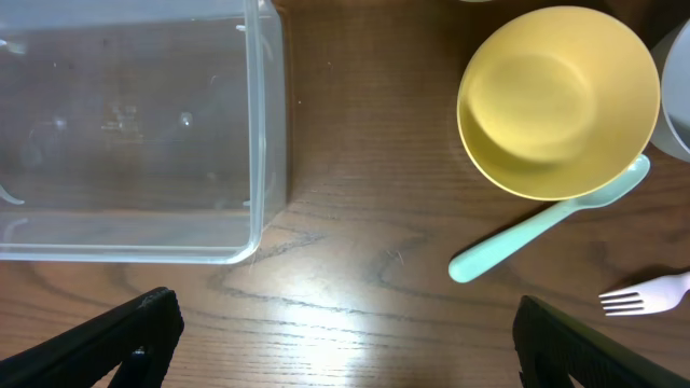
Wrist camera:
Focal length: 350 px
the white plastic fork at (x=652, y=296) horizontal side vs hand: right
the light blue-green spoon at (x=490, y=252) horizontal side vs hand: right
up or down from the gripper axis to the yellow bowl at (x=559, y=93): up
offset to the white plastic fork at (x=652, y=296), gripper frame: 0.231 m to the right, 0.107 m down, 0.133 m forward
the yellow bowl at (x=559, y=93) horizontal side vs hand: right
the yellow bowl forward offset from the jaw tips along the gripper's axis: 0.193 m
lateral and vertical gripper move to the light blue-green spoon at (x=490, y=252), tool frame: 0.115 m to the right, 0.085 m down
